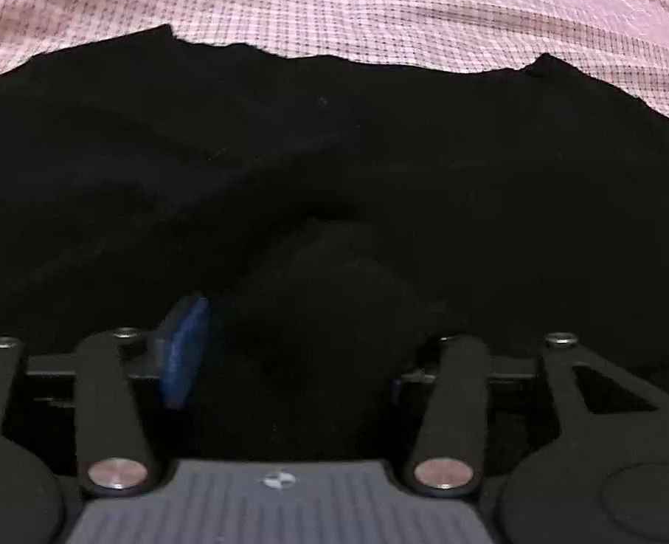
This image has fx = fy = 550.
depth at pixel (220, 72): 24.8 cm.
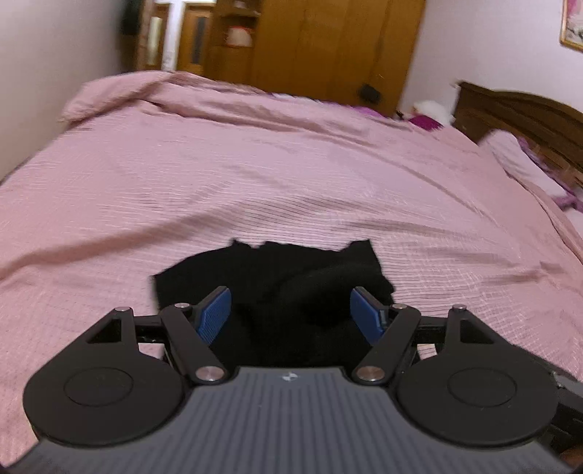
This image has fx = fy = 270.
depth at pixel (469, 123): 154.4 cm.
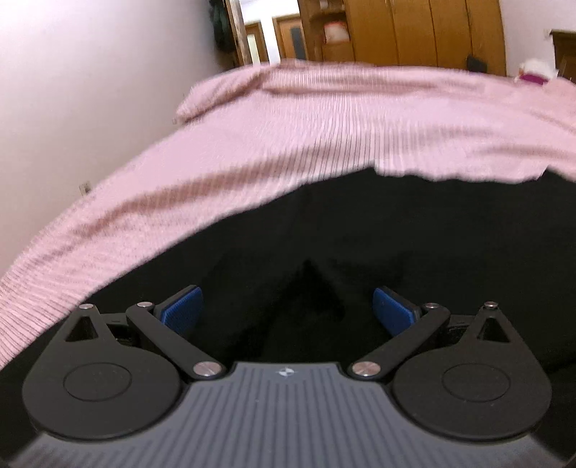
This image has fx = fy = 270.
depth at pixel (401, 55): 208.1 cm.
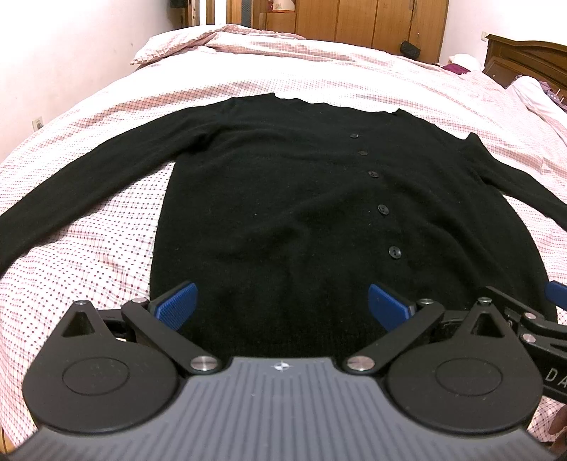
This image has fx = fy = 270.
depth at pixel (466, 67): 144.5 cm.
